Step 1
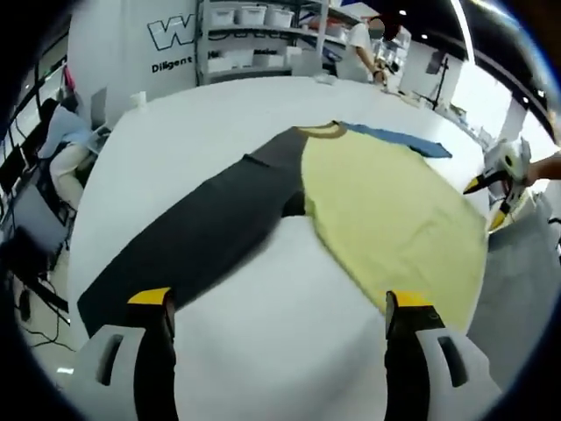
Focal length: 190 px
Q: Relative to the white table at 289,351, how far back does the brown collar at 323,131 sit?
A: 24.2 cm
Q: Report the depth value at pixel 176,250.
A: 16.4 cm
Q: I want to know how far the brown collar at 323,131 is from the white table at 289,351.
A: 37.6 cm
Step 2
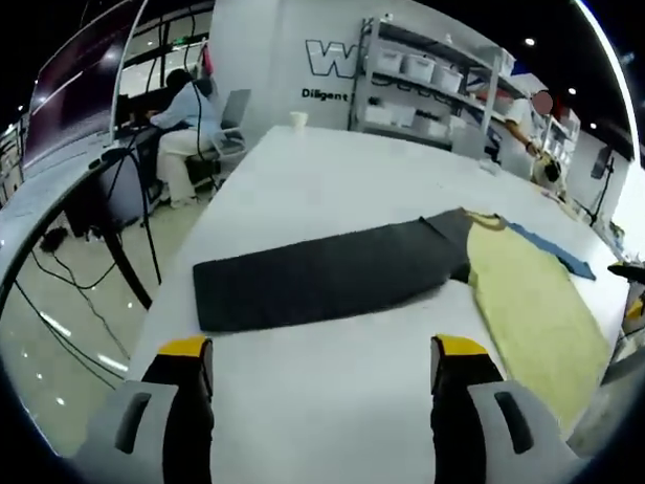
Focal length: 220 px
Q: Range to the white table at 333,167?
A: 48.9 cm
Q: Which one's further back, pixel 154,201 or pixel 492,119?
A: Pixel 492,119
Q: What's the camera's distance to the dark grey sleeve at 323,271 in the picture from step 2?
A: 22.6 cm
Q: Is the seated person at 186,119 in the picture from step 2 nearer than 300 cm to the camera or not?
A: Yep
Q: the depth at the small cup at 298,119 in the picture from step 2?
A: 76.0 cm
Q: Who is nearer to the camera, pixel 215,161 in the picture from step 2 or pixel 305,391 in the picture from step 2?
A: Pixel 305,391 in the picture from step 2
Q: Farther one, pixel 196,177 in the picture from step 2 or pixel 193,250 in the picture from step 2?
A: Pixel 196,177 in the picture from step 2
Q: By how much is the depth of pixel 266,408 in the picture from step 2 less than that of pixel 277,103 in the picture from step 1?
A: 36.3 cm
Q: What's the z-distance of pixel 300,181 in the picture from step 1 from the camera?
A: 23.7 cm
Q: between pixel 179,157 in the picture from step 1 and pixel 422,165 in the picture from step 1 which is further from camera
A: Pixel 422,165 in the picture from step 1
